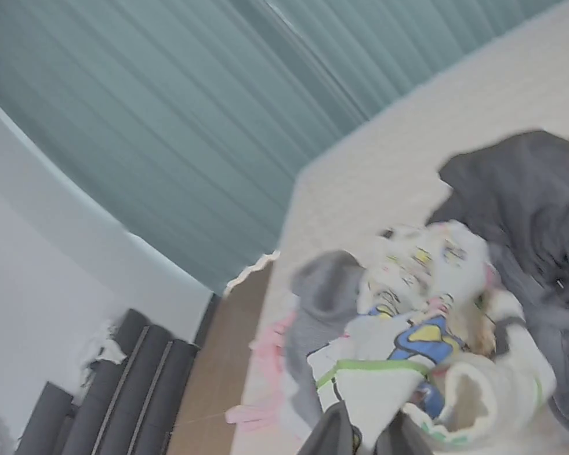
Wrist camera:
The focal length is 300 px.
Operator: Measure the spot at (221, 444) to the spot at (251, 206), straight line. In metres, please. Number only.
Robot: 1.3
Operator: In this photo, does the spot at (223, 157) lie less than 4 metres from the point the shot was taken from? Answer yes or no.
Robot: yes
Operator: In this picture, how far from the camera is the spot at (386, 95) in metres? Number only.
Robot: 1.3
Operator: Could you estimate how far the spot at (420, 3) is from the camera in metres? Number only.
Robot: 1.1
Operator: Work out how far the spot at (386, 95) is from the spot at (280, 49). In metres, please. Number only.
Robot: 0.5
